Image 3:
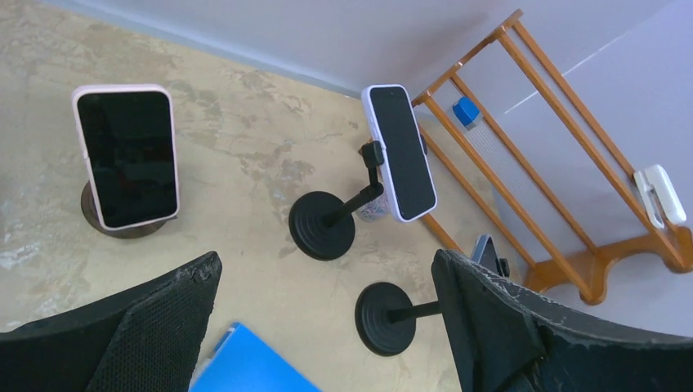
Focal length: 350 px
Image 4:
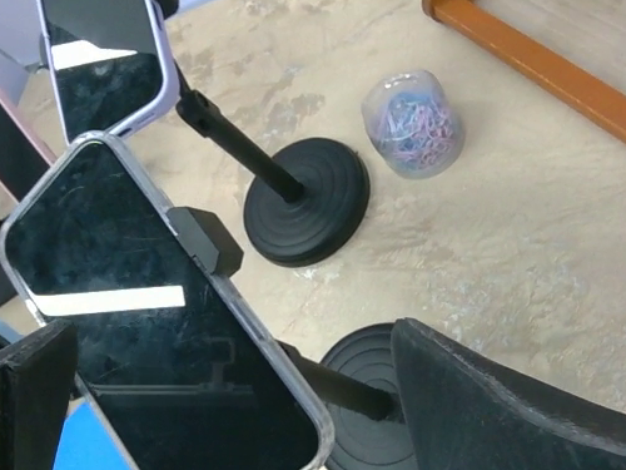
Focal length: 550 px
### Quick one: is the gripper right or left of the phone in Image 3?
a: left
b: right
b

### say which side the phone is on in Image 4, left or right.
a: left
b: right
a

